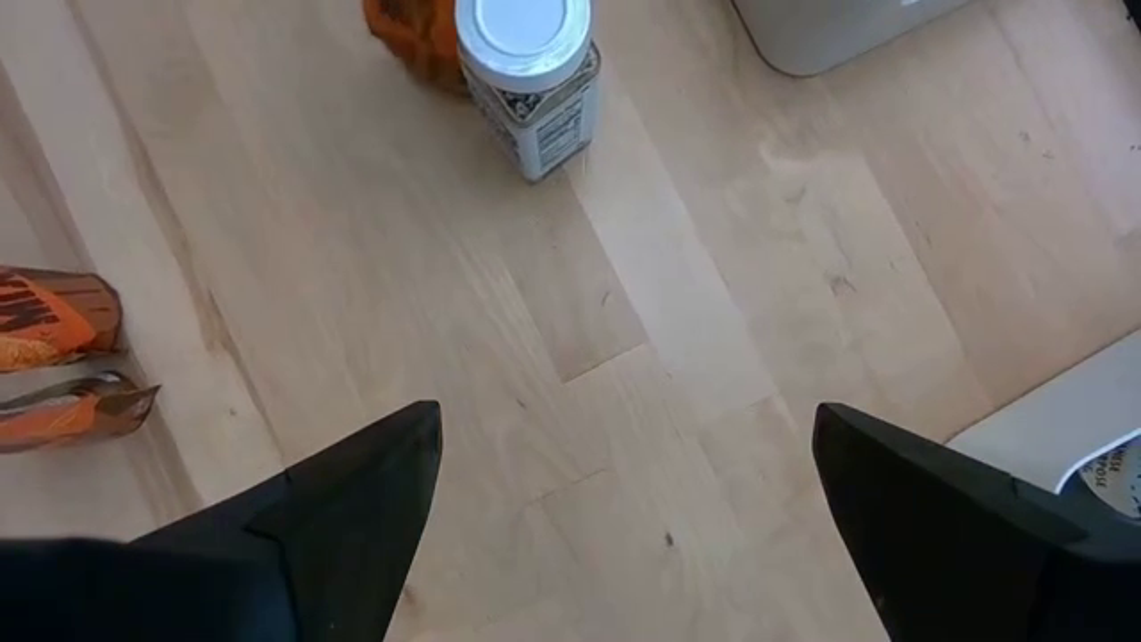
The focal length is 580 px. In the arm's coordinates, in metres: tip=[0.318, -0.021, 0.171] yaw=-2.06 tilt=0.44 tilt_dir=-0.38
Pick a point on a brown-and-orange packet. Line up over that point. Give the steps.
Brown-and-orange packet: at (61, 311)
Where the gripper would land: (613, 389)
Error right in the picture: about -0.246 m
Error up in the picture: about 0.034 m
Picture right, in the arm's axes = (cos(yaw), sin(yaw)) = (cos(-2.06), sin(-2.06)) = (-0.470, -0.883)
Picture up, in the arm's axes = (-sin(yaw), cos(yaw)) = (0.883, -0.470)
Move = error right * picture right + error up * picture up = -0.246 * (-0.470, -0.883) + 0.034 * (0.883, -0.470) = (0.146, 0.201) m
Target = tip + move = (0.318, -0.021) + (0.146, 0.201) = (0.464, 0.180) m
Length of the move = sqrt(0.146^2 + 0.201^2) = 0.248 m
Lined up to begin with (within 0.02 m)? 0.248 >= 0.02, so no
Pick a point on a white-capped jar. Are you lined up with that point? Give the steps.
White-capped jar: at (528, 52)
Where the gripper would land: (613, 389)
Error right in the picture: about -0.029 m
Error up in the picture: about 0.112 m
Picture right, in the arm's axes = (cos(yaw), sin(yaw)) = (cos(-2.06), sin(-2.06)) = (-0.470, -0.883)
Picture up, in the arm's axes = (-sin(yaw), cos(yaw)) = (0.883, -0.470)
Move = error right * picture right + error up * picture up = -0.029 * (-0.470, -0.883) + 0.112 * (0.883, -0.470) = (0.113, -0.027) m
Target = tip + move = (0.318, -0.021) + (0.113, -0.027) = (0.431, -0.048) m
Length of the move = sqrt(0.113^2 + (-0.027)^2) = 0.116 m
Lined up (within 0.02 m)? 0.116 >= 0.02, so no
